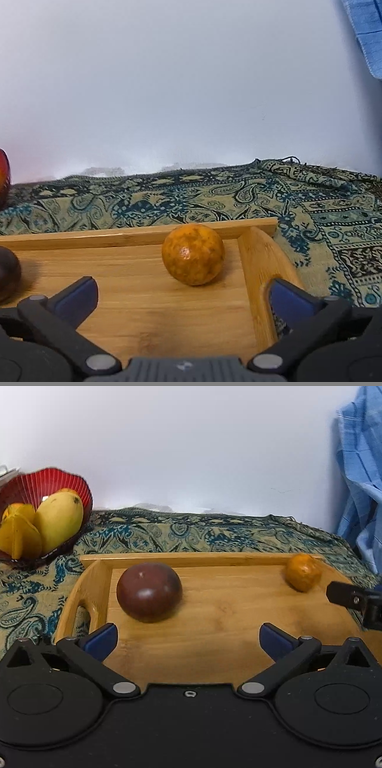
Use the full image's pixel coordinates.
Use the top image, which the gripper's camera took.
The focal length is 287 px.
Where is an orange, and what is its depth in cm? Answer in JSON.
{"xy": [193, 255], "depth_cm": 21.9}
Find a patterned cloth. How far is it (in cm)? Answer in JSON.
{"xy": [361, 243], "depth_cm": 27.7}
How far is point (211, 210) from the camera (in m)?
0.361
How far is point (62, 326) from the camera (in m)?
0.071
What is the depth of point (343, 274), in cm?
24.0
